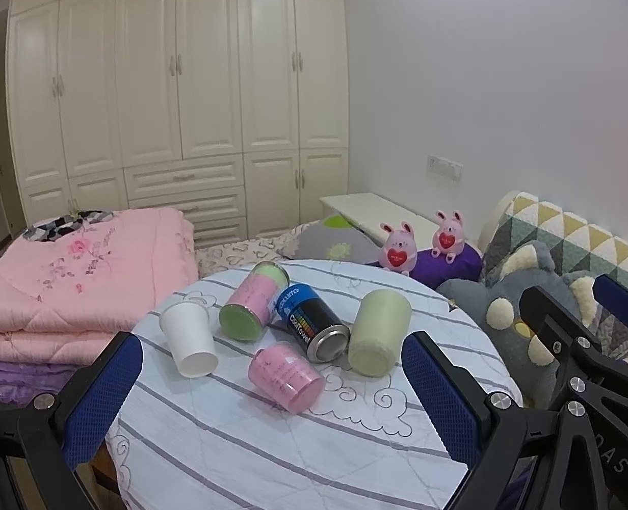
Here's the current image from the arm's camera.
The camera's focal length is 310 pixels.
1. hey which is further back, the striped round table @ (302, 459) or pixel (122, 266)
(a) the striped round table @ (302, 459)
(b) pixel (122, 266)
b
2. From the camera, how far is pixel (314, 135)?
(a) 3.38 metres
(b) 2.09 metres
b
3. Identify whichever of pixel (105, 21) and pixel (301, 29) lies farther from the camera.
(a) pixel (105, 21)
(b) pixel (301, 29)
b
4. Depth ordering question: pixel (107, 372) in front of pixel (258, 186) relative to the camera?
(a) No
(b) Yes
b
5. the depth at pixel (73, 162)?
(a) 2.16 metres
(b) 1.47 metres
b
6. What is the direct line distance between pixel (314, 135) and the striped round table @ (302, 459)?
(a) 2.09 metres
(b) 4.44 metres
a
7. Measure the straight-line distance from pixel (107, 372) to pixel (73, 162).
(a) 2.08 metres
(b) 0.98 metres
a
